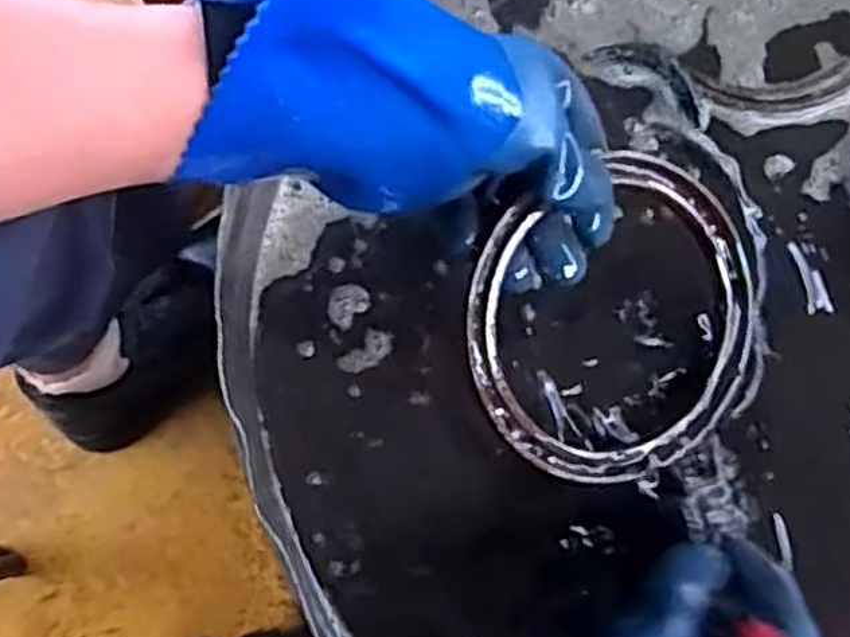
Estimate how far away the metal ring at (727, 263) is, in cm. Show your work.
Edges: (614, 151), (612, 485)
Actual span ≈ 15.6 cm
Span in pixels = √((614 − 612)² + (485 − 151)²) = 334 px
Focal length ≈ 930 px
Distance from the camera = focal length × actual span / span in pixels = 930 × 15.6 / 334 = 43.4 cm
